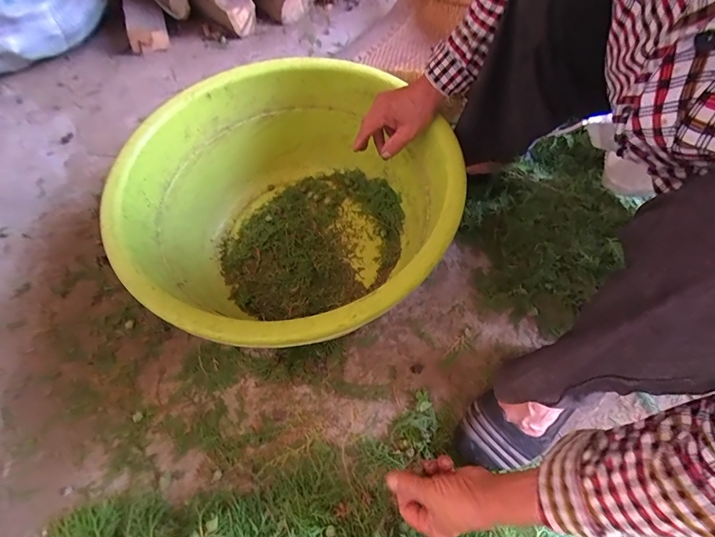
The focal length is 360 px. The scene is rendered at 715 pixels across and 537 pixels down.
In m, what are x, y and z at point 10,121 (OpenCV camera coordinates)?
(-0.765, -0.324, 0.803)

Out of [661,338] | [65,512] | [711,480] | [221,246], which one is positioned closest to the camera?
[661,338]

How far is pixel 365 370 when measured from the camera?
541 millimetres

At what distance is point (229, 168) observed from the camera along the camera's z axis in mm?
634

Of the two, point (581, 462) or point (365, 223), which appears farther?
point (365, 223)

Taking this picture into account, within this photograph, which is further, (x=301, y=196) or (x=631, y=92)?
(x=301, y=196)

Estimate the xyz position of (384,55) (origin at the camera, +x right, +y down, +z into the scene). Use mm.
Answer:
(63, -503, 862)

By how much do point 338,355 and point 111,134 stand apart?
0.707 m

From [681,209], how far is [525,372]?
0.176 m

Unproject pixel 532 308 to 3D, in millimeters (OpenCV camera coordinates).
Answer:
(276, 62, 572)

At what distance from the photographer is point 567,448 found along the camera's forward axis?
1.116 ft

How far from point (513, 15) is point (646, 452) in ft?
1.351

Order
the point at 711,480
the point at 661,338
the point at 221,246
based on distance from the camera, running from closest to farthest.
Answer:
1. the point at 661,338
2. the point at 711,480
3. the point at 221,246

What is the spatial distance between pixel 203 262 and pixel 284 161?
24.0cm

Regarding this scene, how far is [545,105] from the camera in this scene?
0.412 metres

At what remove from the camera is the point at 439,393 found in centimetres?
52.1

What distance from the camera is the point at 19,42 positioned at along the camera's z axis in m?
0.792

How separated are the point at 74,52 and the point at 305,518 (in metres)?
1.168

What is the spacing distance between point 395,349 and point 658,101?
1.389 ft

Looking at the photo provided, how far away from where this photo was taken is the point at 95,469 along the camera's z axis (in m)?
0.480

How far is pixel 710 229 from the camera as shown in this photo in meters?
0.183

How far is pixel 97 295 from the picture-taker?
59.5 centimetres

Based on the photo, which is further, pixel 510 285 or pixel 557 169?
pixel 557 169
